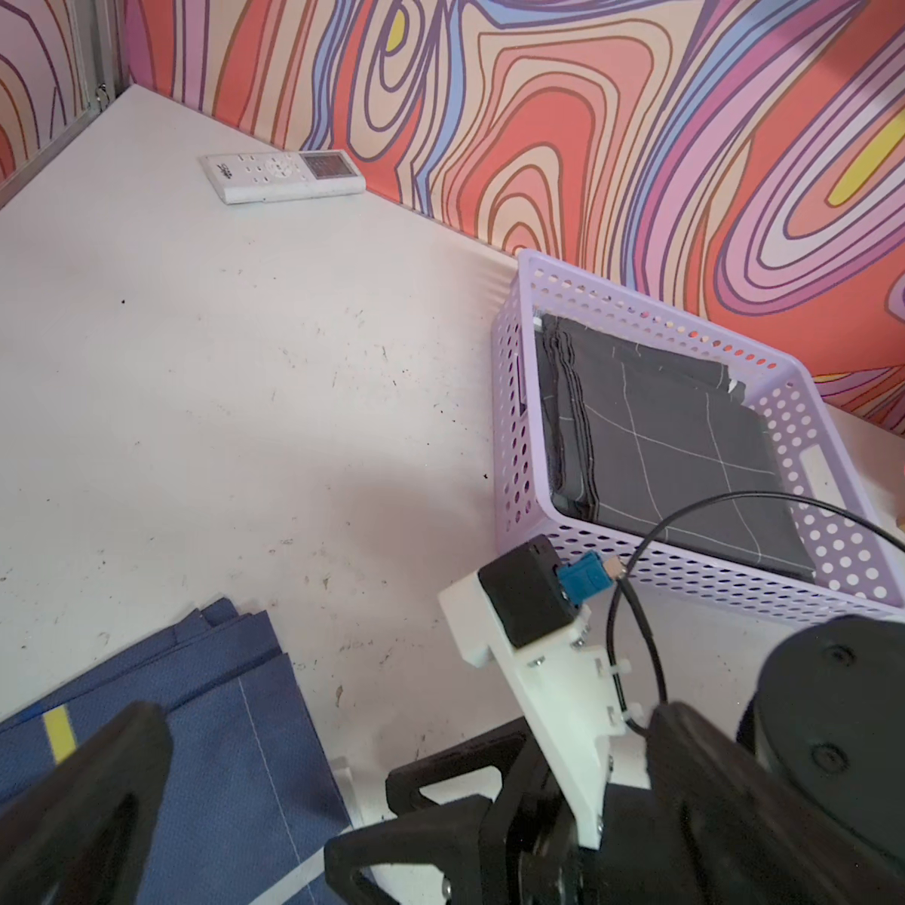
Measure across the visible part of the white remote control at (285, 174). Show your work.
Actual size: about 15.2 cm
Edge pixels: (209, 180), (358, 170)
Apparent size = sqrt((358 - 209)^2 + (180 - 170)^2) = 149 px
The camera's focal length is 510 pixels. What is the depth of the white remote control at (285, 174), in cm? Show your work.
Distance = focal length * actual size / apparent size = 510 * 15.2 / 149 = 52.0 cm
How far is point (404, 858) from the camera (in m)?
0.199
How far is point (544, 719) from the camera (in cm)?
16.9
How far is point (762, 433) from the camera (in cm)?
50.4
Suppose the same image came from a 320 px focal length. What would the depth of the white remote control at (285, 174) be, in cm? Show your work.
Distance = focal length * actual size / apparent size = 320 * 15.2 / 149 = 32.6 cm
